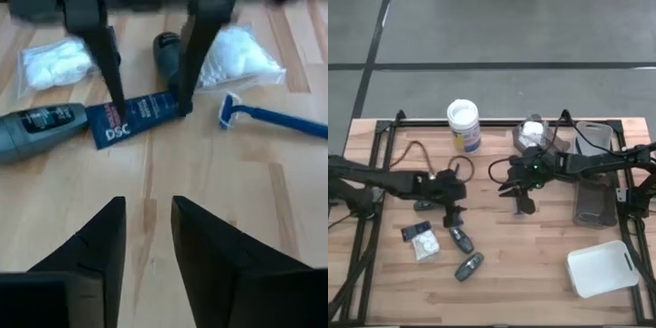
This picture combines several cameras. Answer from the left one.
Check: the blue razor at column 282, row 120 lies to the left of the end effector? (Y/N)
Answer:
N
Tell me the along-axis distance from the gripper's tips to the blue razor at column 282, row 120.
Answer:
Approx. 18cm
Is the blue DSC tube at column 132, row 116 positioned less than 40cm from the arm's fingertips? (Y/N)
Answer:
Y
